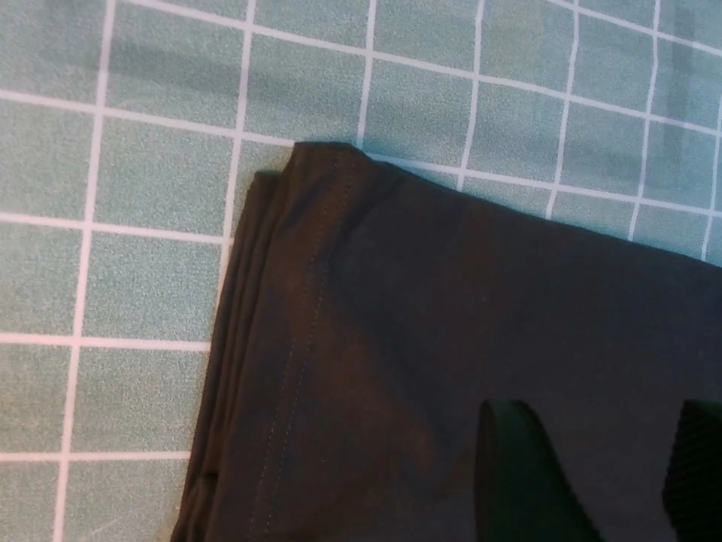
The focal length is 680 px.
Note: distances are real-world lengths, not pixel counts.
point-to-point distance the spot at 76,170–the spot at 298,514	14.6 cm
the spot at 209,460 to the spot at 273,406 dist	3.0 cm
the spot at 50,360 z distance from camera	22.5 cm
camera depth of the spot at 365,340	25.8 cm
Distance (the spot at 50,360, the spot at 365,340)	11.1 cm
